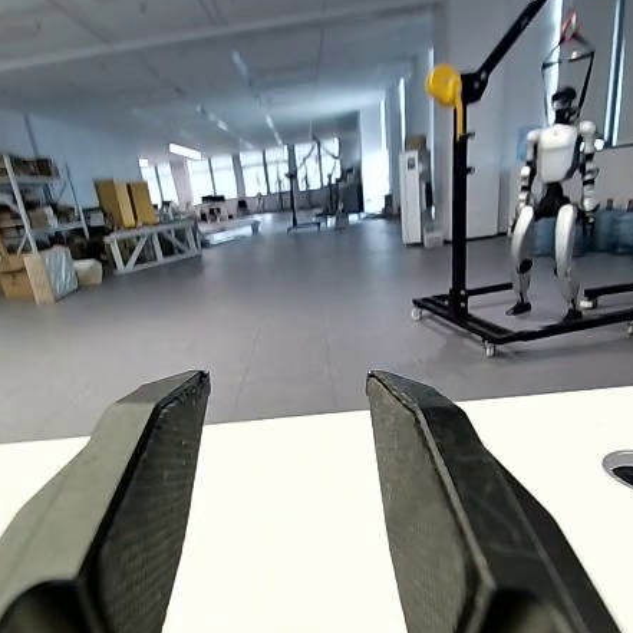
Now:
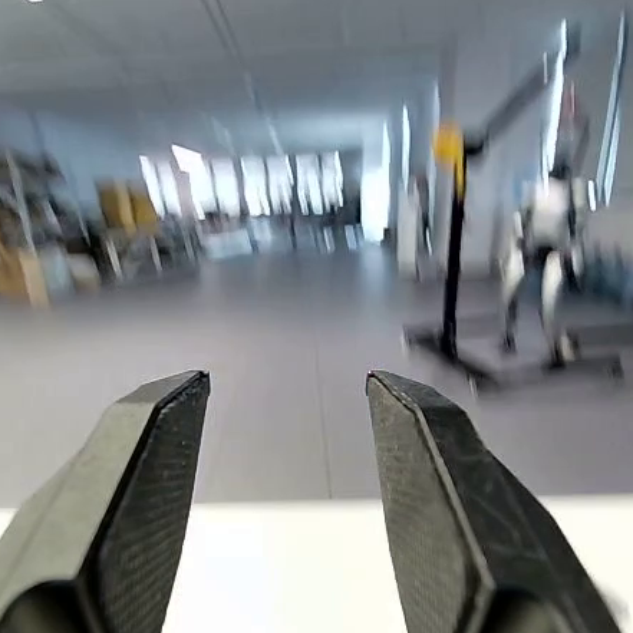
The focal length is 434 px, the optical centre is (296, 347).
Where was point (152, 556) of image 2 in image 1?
on the gripper
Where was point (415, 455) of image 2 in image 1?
on the gripper
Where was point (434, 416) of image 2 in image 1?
on the gripper
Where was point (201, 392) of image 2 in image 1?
on the gripper
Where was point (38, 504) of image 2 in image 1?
on the gripper
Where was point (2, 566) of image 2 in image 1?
on the gripper
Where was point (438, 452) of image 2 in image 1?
on the gripper
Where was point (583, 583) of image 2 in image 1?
on the gripper
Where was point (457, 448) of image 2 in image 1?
on the gripper
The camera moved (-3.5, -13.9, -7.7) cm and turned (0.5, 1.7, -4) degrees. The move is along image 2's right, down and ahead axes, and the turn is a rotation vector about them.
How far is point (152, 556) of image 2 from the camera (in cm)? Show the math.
In image 1: it moves with the camera, so can't triangulate
Depth ≈ 6.8 cm
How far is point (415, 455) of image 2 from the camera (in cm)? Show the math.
In image 1: it moves with the camera, so can't triangulate
Depth ≈ 7.1 cm
